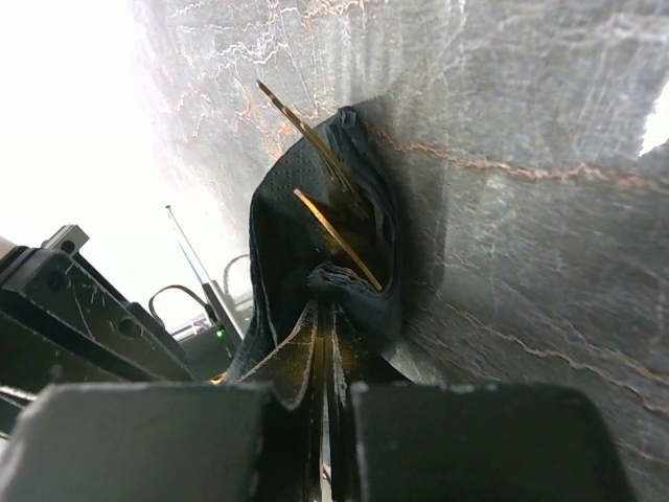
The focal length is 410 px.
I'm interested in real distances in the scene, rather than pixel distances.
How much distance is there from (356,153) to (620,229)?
0.202 ft

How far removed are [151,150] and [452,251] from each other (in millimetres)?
552

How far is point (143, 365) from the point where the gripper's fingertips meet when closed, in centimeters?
8.2

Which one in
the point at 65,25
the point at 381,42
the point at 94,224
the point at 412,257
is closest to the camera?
the point at 381,42

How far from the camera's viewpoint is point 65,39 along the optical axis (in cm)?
53.2

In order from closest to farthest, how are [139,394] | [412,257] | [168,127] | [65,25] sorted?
[139,394] < [412,257] < [168,127] < [65,25]

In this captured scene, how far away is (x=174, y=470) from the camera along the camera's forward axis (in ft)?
0.098

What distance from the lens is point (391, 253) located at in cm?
10.6

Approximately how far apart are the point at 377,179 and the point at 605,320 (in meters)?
0.056

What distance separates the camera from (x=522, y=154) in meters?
0.064

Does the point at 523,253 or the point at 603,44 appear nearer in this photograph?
the point at 603,44

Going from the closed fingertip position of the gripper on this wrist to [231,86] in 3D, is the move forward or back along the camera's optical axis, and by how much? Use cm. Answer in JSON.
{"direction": "forward", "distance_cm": 2.0}

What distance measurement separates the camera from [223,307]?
20.85 inches

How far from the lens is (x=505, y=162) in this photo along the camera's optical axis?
67 mm

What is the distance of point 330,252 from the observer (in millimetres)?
128

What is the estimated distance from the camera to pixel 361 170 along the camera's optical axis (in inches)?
4.04

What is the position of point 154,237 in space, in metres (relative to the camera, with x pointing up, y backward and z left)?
(0.026, -0.754, 0.330)

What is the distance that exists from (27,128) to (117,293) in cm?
52.2

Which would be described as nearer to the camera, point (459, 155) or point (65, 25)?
point (459, 155)

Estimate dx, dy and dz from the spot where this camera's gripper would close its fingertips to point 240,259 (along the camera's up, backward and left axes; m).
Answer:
(0.015, -0.157, 0.066)

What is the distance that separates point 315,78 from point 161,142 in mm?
370

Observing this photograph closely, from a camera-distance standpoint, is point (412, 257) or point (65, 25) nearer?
point (412, 257)

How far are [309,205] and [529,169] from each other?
0.219 ft

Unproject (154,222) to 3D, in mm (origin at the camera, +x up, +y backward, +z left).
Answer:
(54, -738, 323)

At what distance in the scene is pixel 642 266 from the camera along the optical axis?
0.055 m

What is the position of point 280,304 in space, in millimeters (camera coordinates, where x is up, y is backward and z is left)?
(-18, -140, 18)

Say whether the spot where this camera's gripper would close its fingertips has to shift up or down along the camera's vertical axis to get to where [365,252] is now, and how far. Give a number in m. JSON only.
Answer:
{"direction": "up", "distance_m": 0.021}
